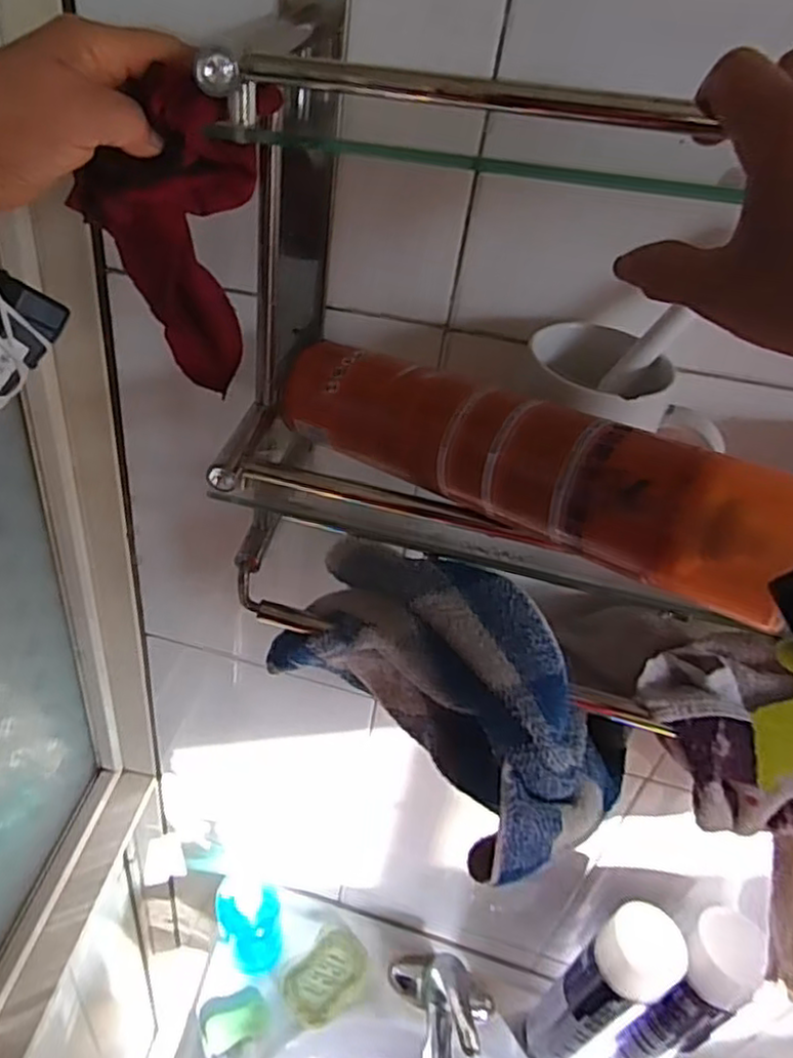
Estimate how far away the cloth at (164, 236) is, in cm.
35.4
